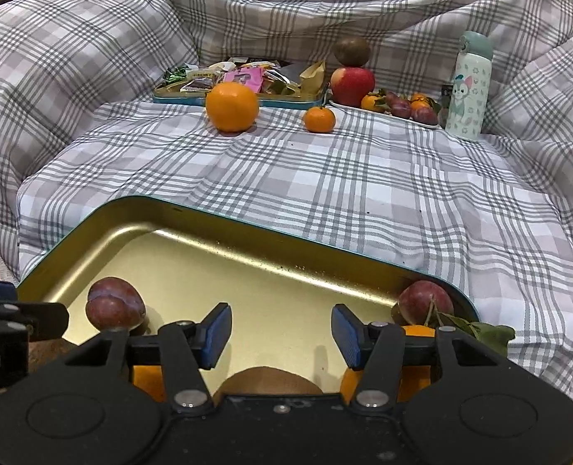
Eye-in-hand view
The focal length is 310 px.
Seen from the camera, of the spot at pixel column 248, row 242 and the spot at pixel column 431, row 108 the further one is the spot at pixel column 431, row 108.
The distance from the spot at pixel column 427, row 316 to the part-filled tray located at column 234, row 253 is 0.15 meters.
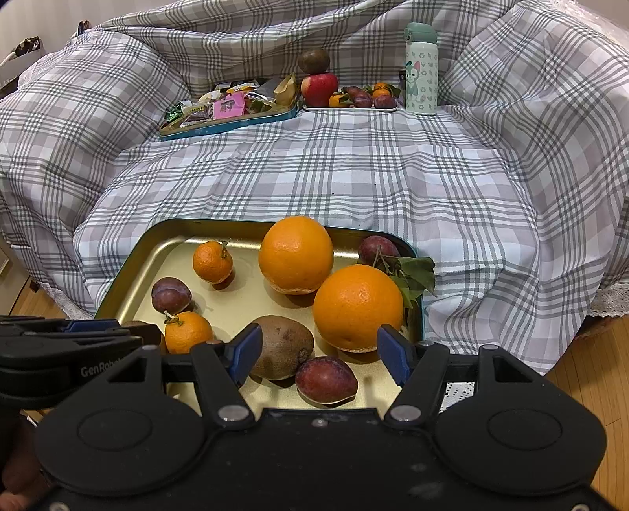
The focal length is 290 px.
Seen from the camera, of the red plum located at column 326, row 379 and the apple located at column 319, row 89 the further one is the apple.
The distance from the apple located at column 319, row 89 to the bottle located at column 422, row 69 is 0.20 meters.
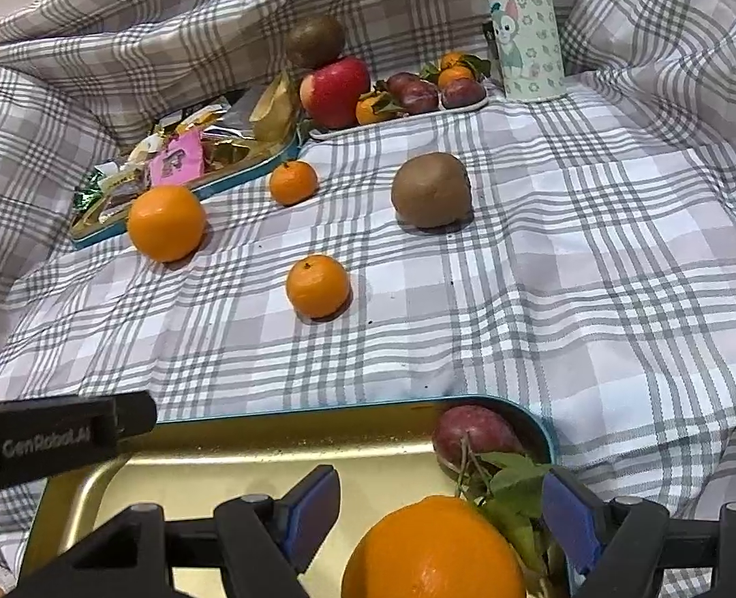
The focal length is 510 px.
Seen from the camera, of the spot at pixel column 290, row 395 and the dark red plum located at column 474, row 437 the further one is the spot at pixel column 290, row 395.
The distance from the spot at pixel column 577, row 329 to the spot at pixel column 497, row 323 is 0.04 meters.
